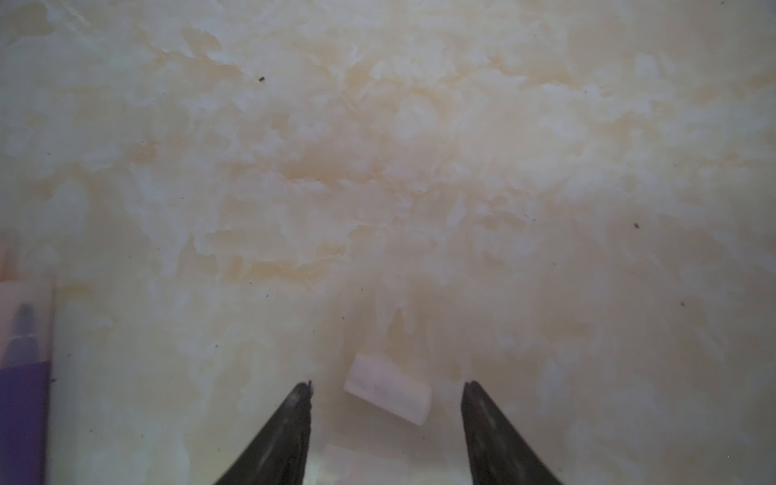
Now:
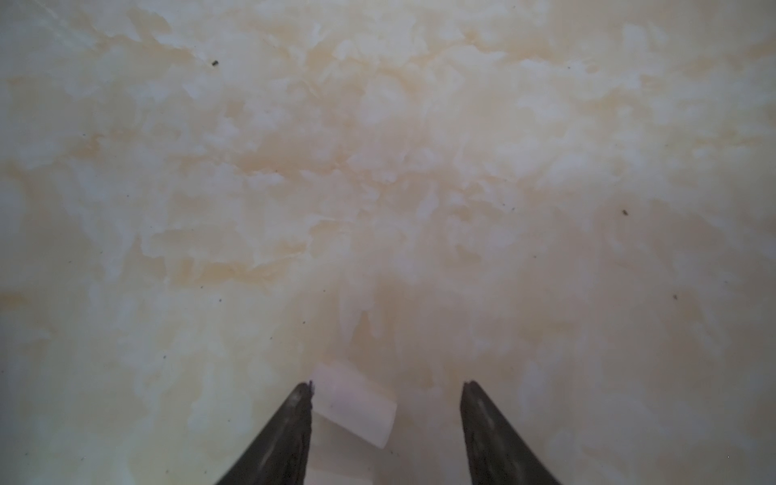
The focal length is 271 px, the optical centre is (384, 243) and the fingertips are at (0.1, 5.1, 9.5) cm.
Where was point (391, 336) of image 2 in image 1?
[423, 332]
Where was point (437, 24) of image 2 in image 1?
[465, 49]
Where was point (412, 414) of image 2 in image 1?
[442, 403]
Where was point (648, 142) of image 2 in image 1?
[658, 161]
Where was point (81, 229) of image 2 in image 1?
[140, 228]
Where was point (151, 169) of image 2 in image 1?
[203, 174]
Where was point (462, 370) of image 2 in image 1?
[486, 365]
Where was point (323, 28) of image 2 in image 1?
[361, 49]
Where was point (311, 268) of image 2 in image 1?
[350, 269]
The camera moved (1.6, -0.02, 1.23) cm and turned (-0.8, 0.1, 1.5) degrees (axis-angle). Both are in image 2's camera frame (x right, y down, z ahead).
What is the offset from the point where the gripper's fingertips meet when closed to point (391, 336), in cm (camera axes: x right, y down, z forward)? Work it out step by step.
Same point in image 1: (423, 332)
Lens distortion: small
Corrected for the turn = (423, 332) rotated by (0.8, -0.1, -1.5) degrees = (425, 327)
Parallax in x = 425 - 391 = 34 px
Pixels from centre = 425 - 384 = 41 px
Depth = (focal length · move right - pixels from centre · move ahead) / parallax = (271 · 1.6 - 41 · 1.23) / 34 = (433.6 - 50.43) / 34 = 383.17 / 34 = 11.3 cm
Right of the camera ≈ 0.3 cm
Down from the camera ≈ 3.6 cm
From the fingertips = (right, down, depth) - fingertips = (0.3, 3.6, 11.3) - (0.1, 5.1, 9.5) = (0.2, -1.5, 1.8) cm
Between the fingers? no
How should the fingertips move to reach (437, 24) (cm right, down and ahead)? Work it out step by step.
Same point in image 1: (465, 49)
Lens distortion: small
Corrected for the turn = (465, 49) rotated by (0.8, -0.1, -1.5) degrees = (460, 41)
Parallax in x = 460 - 437 = 23 px
Pixels from centre = 460 - 384 = 76 px
Depth = (focal length · move right - pixels from centre · move ahead) / parallax = (271 · 1.6 - 76 · 1.23) / 23 = (433.6 - 93.48) / 23 = 340.12 / 23 = 14.8 cm
Right of the camera ≈ 2.9 cm
Down from the camera ≈ -11.2 cm
From the fingertips = (right, down, depth) - fingertips = (2.9, -11.2, 14.8) - (0.1, 5.1, 9.5) = (2.8, -16.3, 5.3) cm
Between the fingers? no
